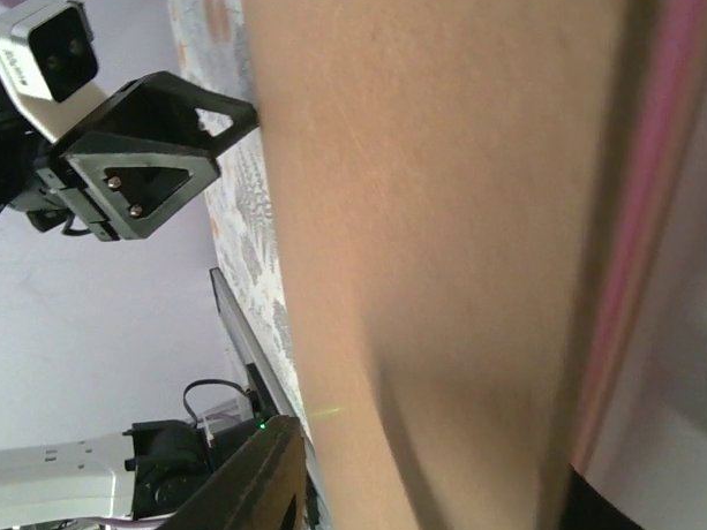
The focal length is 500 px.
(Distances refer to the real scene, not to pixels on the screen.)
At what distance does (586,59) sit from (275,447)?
0.287ft

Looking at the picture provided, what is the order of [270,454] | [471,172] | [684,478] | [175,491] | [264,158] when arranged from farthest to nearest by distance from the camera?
[175,491] → [264,158] → [471,172] → [684,478] → [270,454]

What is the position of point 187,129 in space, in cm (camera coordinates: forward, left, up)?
(33.5, 11.1, 9.1)

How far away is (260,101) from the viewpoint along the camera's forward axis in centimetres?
30.5

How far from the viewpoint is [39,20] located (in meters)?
0.259

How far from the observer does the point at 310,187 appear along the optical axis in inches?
9.95

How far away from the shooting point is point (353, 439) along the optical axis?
0.952 ft

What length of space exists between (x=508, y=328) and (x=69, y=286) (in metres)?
0.688

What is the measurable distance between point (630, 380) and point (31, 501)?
0.491 meters

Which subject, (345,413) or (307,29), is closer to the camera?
(307,29)

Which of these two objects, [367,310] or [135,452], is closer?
[367,310]

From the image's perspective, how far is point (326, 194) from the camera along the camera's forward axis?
0.234 meters

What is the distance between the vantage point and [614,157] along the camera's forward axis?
3.55 inches

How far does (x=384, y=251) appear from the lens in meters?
0.189

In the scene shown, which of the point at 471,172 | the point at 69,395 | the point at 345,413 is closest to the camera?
the point at 471,172

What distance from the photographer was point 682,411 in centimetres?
9.4

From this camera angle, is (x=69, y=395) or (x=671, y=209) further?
(x=69, y=395)

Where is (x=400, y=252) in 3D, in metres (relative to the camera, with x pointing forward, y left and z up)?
(0.177, -0.017, 0.004)

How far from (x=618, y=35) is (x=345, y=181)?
13.4cm

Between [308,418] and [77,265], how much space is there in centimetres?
44.2

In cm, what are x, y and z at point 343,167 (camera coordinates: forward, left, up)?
(20.8, 0.4, 4.1)

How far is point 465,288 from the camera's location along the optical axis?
0.145 metres

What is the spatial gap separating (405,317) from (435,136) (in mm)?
73
